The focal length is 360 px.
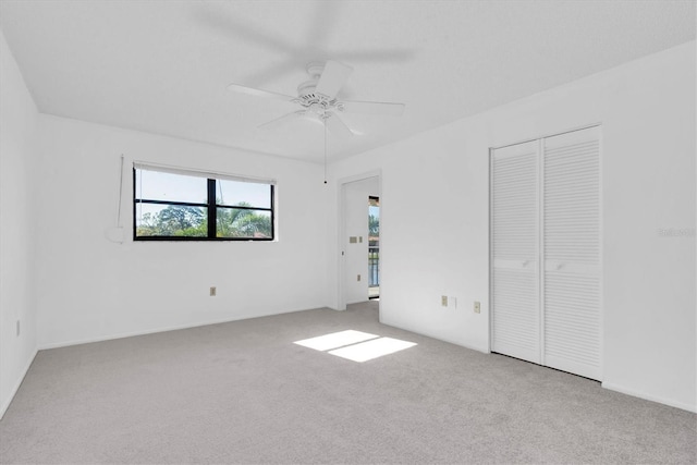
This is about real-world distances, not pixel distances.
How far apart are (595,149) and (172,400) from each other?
3.55 metres

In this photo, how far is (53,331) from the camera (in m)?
3.59

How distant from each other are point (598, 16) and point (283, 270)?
14.5ft

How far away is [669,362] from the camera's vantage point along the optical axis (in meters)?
2.31

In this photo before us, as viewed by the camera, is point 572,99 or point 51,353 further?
point 51,353

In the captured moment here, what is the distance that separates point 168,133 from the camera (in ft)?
13.5

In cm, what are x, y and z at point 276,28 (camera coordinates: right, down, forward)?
(-43, -120, 210)

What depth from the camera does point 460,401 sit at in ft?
7.77

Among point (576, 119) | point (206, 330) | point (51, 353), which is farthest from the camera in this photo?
point (206, 330)

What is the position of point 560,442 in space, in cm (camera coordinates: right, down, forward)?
(113, 112, 190)

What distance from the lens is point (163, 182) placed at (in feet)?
14.2

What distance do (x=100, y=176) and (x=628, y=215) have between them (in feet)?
16.0

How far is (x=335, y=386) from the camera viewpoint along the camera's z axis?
2609 mm

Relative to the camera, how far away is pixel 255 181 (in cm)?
504

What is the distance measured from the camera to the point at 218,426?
206cm

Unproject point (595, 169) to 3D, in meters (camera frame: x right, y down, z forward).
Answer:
(1.89, -0.48, 2.72)

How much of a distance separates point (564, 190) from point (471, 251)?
3.28 ft

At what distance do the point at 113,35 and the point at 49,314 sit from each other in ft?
9.52

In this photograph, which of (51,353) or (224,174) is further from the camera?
(224,174)

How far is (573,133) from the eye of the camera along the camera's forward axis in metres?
2.86

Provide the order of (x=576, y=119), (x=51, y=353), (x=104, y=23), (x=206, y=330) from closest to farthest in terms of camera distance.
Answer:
(x=104, y=23), (x=576, y=119), (x=51, y=353), (x=206, y=330)

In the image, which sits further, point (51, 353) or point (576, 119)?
point (51, 353)

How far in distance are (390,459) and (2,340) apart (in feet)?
8.22
